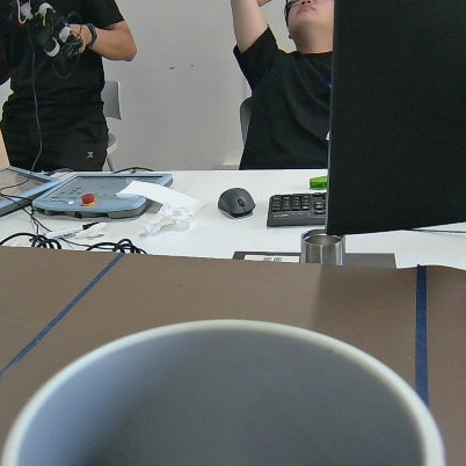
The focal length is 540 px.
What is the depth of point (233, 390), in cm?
14.1
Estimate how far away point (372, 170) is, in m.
0.64
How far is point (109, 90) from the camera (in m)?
1.95
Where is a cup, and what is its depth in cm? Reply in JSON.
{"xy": [212, 435], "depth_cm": 14.6}
